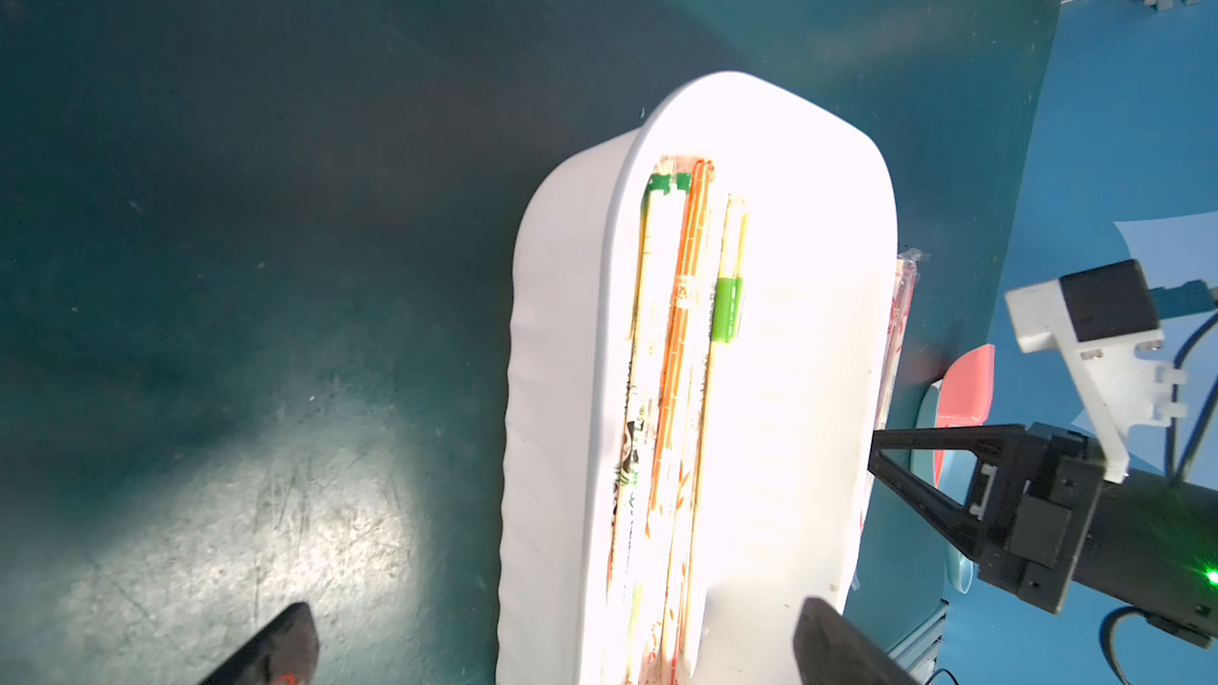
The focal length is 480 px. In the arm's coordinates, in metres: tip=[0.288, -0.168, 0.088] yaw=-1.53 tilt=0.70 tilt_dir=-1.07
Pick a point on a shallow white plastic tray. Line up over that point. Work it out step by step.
Shallow white plastic tray: pixel (791, 449)
Spot straight below the gripper: (419, 453)
Error right in the picture ~ 0.166 m
Error up in the picture ~ -0.032 m
Picture right, in the arm's axes = (cos(yaw), sin(yaw)) = (cos(-1.53), sin(-1.53)) = (0.041, -0.999)
Picture up, in the arm's axes = (-sin(yaw), cos(yaw)) = (0.999, 0.041)
Move = error right * picture right + error up * picture up = 0.166 * (0.041, -0.999) + (-0.032) * (0.999, 0.041) = (-0.025, -0.167) m
Goal = tip + move = (0.288, -0.168) + (-0.025, -0.167) = (0.263, -0.335) m
Distance to move = sqrt((-0.025)**2 + (-0.167)**2) = 0.169 m
Lined up to begin with (within 0.02 m)? 0.169 >= 0.02, so no
